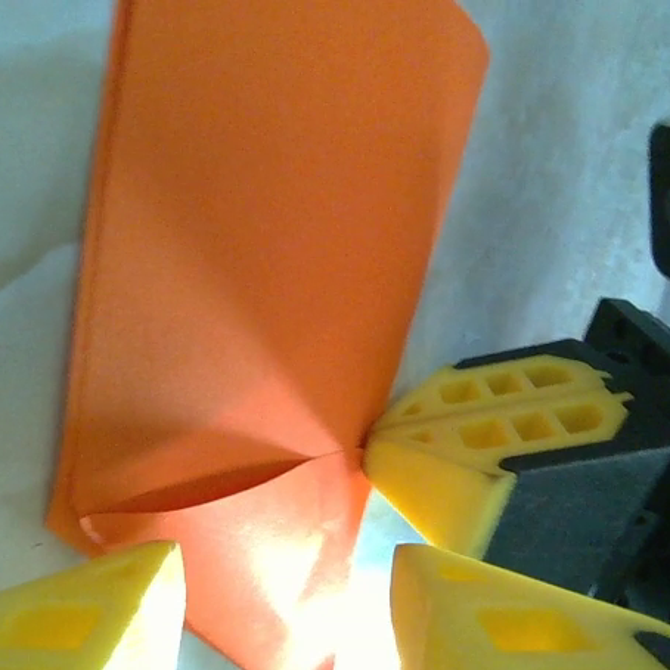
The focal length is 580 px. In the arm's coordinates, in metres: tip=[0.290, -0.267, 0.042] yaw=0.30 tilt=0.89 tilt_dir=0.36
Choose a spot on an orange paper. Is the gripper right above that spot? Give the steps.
Orange paper: pixel (284, 139)
Where the gripper would land: (179, 506)
Offset right in the picture ≈ 0.028 m
Offset up in the picture ≈ 0.064 m
Picture right, in the arm's axes = (cos(yaw), sin(yaw)) = (cos(0.30), sin(0.30)) = (0.955, 0.296)
Picture up, in the arm's axes = (-sin(yaw), cos(yaw)) = (-0.296, 0.955)
Move = offset right × picture right + offset up × picture up = 0.028 × (0.955, 0.296) + 0.064 × (-0.296, 0.955) = (0.008, 0.069) m
Goal = tip + move = (0.290, -0.267) + (0.008, 0.069) = (0.298, -0.198) m
Distance to move = √(0.008² + 0.069²) = 0.069 m
Lined up (within 0.02 m)? 0.069 ≥ 0.02, so no
